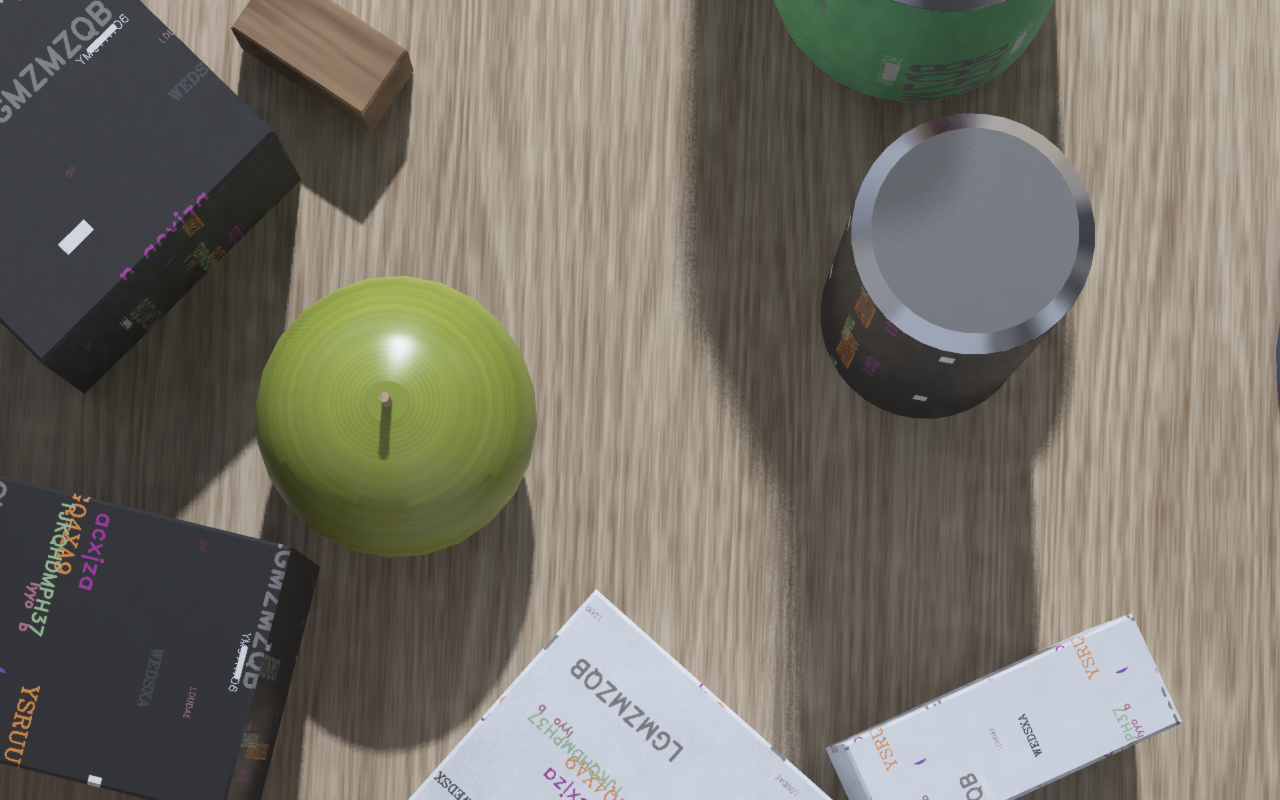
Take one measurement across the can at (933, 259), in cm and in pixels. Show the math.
Real size: about 5.2 cm
Edge pixels: (845, 227), (1069, 309)
Apparent size = sqrt((1069 - 845)^2 + (309 - 227)^2) = 239 px
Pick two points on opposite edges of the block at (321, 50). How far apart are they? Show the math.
Real size: about 2.3 cm
Edge pixels: (298, 86), (347, 11)
Apparent size = sqrt((347 - 298)^2 + (86 - 11)^2) = 90 px
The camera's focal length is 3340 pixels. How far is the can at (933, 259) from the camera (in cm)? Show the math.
Depth = focal length * real size / apparent size = 3340 * 5.2 / 239 = 72.7 cm
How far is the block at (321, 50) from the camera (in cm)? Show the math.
Depth = focal length * real size / apparent size = 3340 * 2.3 / 90 = 85.4 cm
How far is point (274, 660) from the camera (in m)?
0.797
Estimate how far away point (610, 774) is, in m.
0.642
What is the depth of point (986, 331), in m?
0.718
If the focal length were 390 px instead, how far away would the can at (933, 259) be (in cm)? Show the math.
Depth = focal length * real size / apparent size = 390 * 5.2 / 239 = 8.5 cm
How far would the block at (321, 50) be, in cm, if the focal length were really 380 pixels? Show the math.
Depth = focal length * real size / apparent size = 380 * 2.3 / 90 = 9.7 cm
